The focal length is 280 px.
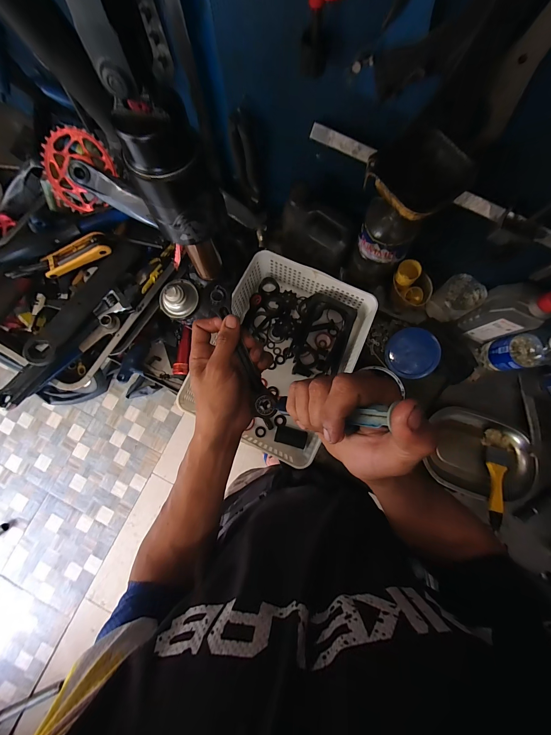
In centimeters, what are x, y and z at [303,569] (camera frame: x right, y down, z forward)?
(2.7, 19.2, 27.0)

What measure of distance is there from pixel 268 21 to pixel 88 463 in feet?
5.510

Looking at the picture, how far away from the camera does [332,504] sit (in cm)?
38.6

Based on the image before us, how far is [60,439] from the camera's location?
1.450 m

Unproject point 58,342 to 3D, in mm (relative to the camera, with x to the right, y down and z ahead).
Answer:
(-361, -41, 471)

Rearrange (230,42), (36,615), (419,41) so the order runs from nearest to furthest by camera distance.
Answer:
1. (419,41)
2. (230,42)
3. (36,615)

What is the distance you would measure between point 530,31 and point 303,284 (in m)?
0.385

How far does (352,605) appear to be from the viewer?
22.4 cm

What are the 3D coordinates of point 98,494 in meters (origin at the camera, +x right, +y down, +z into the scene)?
(-0.863, 0.619, 1.384)

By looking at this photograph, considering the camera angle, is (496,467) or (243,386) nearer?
(243,386)

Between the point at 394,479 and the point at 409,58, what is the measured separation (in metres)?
0.405

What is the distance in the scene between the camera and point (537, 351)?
0.482 m

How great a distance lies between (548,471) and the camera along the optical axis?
56.0 cm

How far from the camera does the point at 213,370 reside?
0.295 metres

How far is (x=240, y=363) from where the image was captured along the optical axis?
32.6 cm

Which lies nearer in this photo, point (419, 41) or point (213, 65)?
point (419, 41)

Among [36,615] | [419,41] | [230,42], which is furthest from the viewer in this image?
[36,615]

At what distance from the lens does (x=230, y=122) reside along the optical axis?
0.424 m

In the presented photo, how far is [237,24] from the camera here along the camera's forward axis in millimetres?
335

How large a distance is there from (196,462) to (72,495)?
1522 mm

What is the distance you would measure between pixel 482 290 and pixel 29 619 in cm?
212.6

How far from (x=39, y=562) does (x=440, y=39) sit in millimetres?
2089
